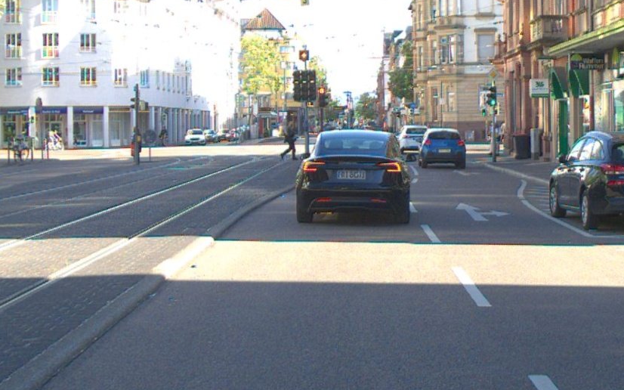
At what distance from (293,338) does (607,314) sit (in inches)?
113

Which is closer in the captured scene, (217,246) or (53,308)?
(53,308)

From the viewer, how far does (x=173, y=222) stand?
63.7ft

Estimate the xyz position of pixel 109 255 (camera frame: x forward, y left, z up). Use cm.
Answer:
(1481, 238, -67)

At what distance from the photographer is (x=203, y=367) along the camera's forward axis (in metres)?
8.07

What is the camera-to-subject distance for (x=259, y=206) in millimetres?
23681

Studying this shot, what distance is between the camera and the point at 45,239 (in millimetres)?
17162

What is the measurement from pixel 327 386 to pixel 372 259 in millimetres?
7102

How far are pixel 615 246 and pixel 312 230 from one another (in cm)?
468

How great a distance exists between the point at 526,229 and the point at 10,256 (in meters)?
7.89

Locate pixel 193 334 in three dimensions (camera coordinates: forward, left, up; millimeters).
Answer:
(9304, 869, -986)

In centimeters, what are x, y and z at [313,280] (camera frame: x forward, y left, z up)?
(1255, -2, -82)

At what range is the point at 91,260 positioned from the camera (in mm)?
14469

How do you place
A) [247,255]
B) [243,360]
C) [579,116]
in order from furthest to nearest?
[579,116] > [247,255] > [243,360]

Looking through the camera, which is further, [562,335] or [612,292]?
[612,292]

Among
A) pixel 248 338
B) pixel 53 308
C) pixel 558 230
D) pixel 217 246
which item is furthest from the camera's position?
pixel 558 230

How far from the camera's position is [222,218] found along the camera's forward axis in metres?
20.1

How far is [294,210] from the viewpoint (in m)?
23.0

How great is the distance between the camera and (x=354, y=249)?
15.7 metres

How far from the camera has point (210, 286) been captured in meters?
12.1

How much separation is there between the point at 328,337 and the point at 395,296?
7.70 feet

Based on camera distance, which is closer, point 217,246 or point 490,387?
point 490,387

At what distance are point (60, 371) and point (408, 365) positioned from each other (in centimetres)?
222
